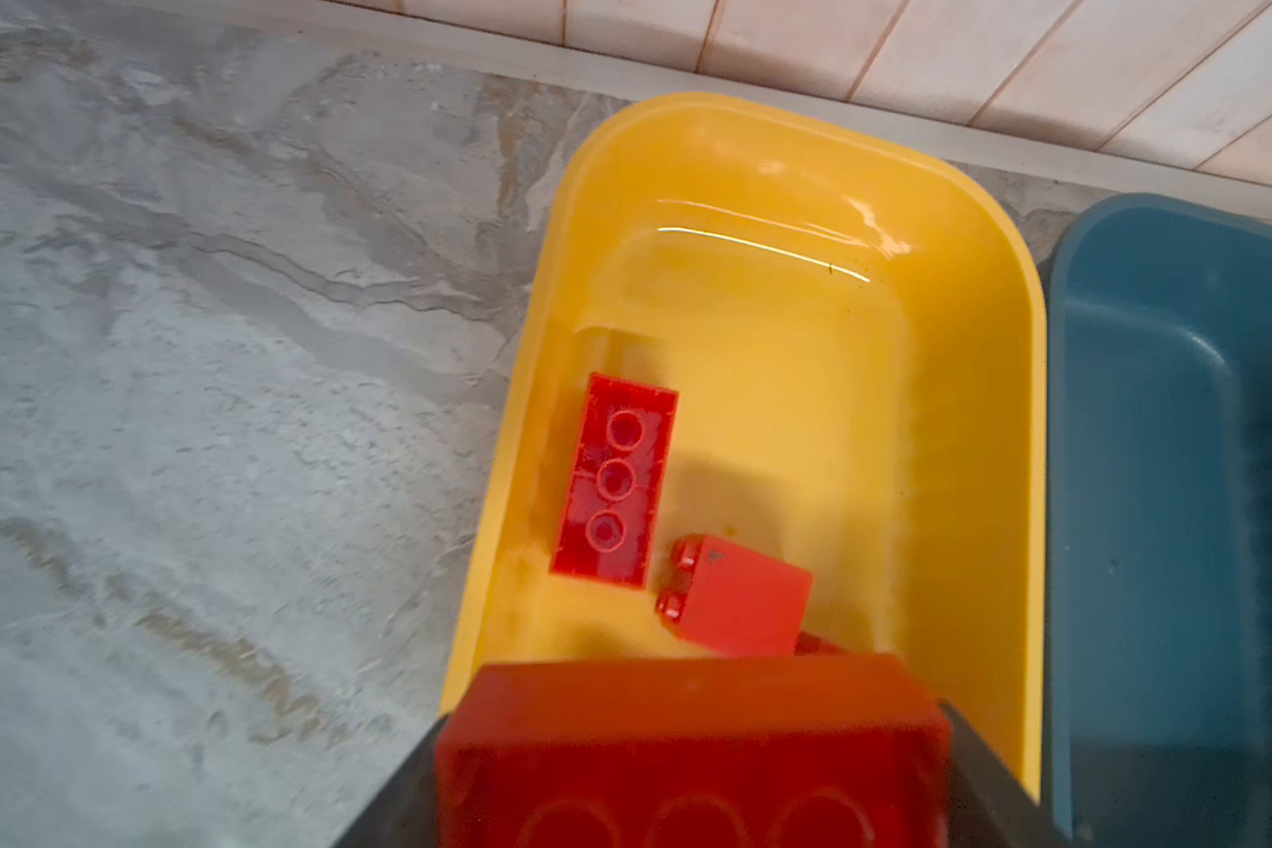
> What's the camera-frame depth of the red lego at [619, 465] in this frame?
roughly 0.219 m
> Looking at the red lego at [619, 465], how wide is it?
roughly 0.030 m
